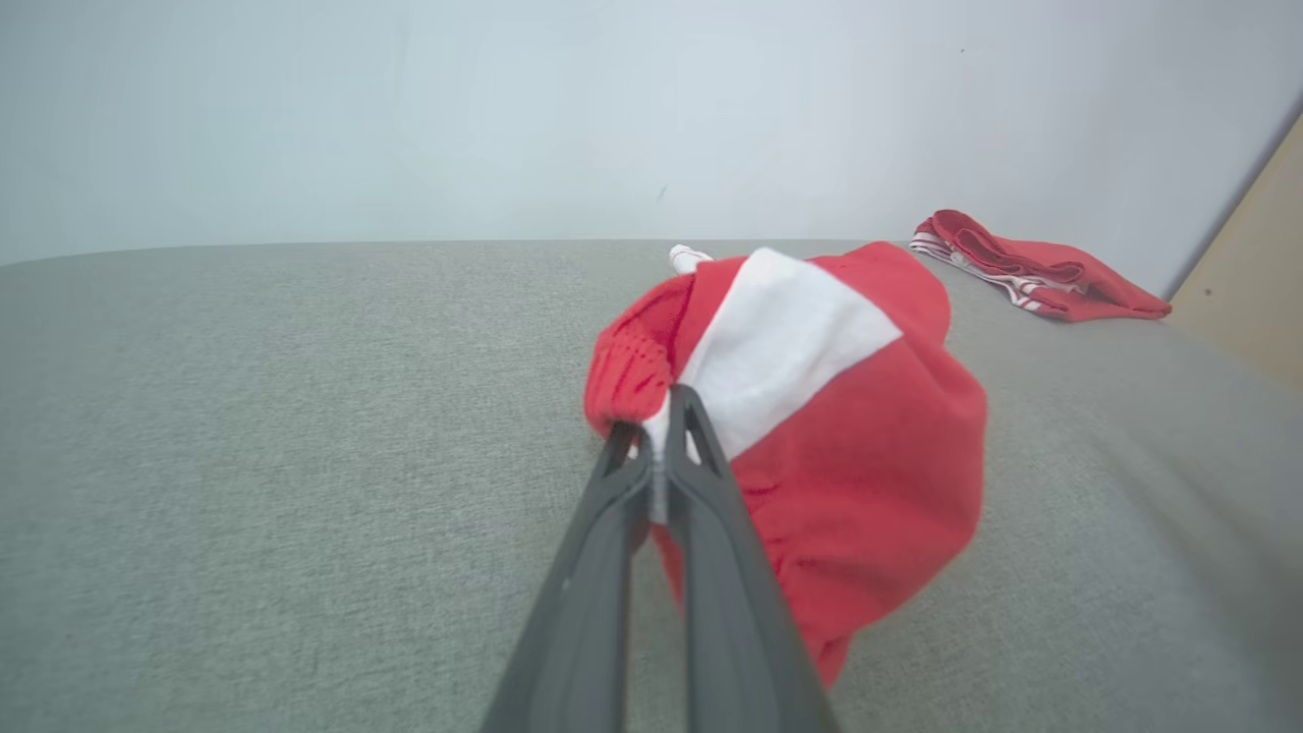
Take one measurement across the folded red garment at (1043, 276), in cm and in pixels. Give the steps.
True size ≈ 24.8 cm
Opposite edges: (915, 234), (1164, 317)
Size in the image = √((1164 - 915)² + (317 - 234)²) = 262 px
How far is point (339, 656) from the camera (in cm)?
15.1
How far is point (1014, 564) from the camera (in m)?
0.212
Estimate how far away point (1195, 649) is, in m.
0.197
